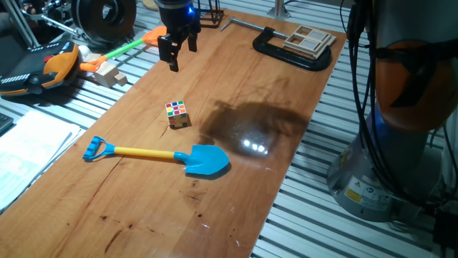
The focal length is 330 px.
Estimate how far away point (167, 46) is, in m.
0.726
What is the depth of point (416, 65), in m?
0.470
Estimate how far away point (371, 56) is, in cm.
53.6
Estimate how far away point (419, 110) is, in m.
0.488
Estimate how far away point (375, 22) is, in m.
0.508
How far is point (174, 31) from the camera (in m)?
0.734
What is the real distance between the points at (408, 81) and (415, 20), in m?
0.084
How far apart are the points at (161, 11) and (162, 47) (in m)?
0.075
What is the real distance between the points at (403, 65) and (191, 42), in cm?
52.1
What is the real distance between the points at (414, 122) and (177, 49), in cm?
50.9
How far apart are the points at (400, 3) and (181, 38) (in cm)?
45.8
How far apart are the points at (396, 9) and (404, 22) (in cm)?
2.1
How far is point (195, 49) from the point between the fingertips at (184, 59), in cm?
4.4
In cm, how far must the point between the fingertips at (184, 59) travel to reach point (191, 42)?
4.9
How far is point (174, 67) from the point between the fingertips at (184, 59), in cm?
5.9
